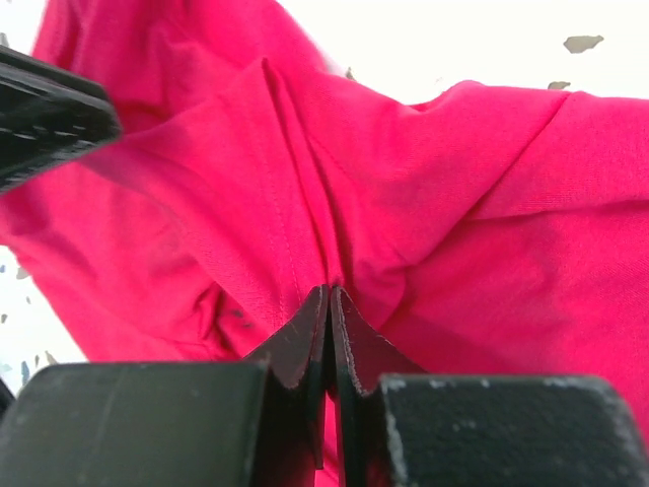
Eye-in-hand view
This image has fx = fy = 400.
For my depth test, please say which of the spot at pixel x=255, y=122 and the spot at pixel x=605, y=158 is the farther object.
The spot at pixel x=255, y=122.
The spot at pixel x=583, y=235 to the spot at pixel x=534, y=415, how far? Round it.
11 cm.
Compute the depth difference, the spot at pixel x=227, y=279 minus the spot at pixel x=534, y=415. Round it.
14 cm.
